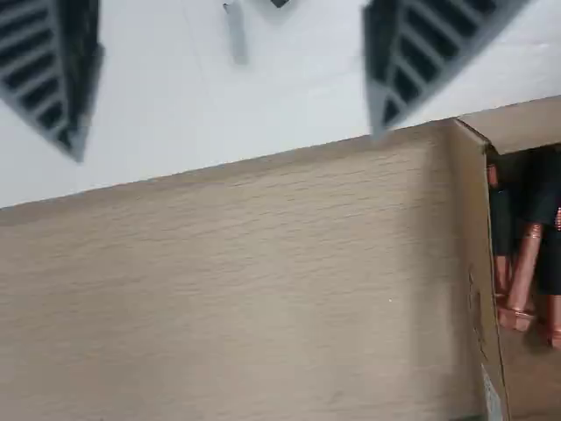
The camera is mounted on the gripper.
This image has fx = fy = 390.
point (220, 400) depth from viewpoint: 29 cm
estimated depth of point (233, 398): 28 cm
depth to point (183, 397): 29 cm
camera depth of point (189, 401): 29 cm
